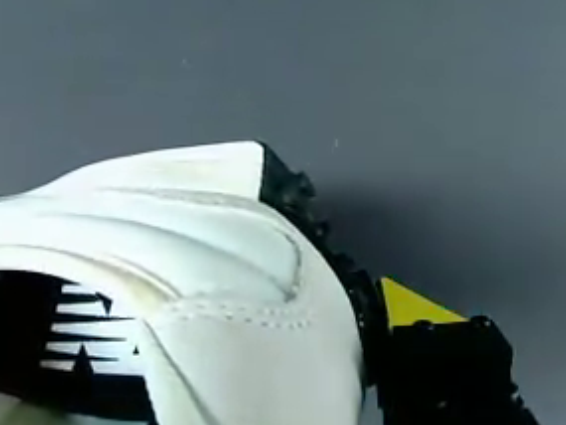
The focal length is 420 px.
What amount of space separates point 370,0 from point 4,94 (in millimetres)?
318

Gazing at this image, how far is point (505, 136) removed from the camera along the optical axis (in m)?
0.30

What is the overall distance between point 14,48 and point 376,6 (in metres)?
0.31

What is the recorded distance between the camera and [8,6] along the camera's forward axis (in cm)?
28.6

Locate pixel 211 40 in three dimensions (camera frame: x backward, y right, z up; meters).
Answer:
(-0.289, -0.056, 0.125)

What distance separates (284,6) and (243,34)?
0.04 metres

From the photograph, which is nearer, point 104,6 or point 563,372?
point 104,6

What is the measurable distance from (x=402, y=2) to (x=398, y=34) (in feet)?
0.09

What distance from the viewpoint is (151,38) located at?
28.9cm

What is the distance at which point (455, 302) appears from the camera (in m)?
0.30

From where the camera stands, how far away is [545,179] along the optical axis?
298 mm

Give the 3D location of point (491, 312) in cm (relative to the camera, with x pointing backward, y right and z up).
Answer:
(-30.5, 16.4, -8.9)

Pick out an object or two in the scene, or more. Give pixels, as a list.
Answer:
- sneaker (82, 296)

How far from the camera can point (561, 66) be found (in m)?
0.29

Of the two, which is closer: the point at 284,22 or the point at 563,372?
the point at 284,22

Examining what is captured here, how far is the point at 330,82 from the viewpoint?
0.958 ft

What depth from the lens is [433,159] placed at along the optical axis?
296mm
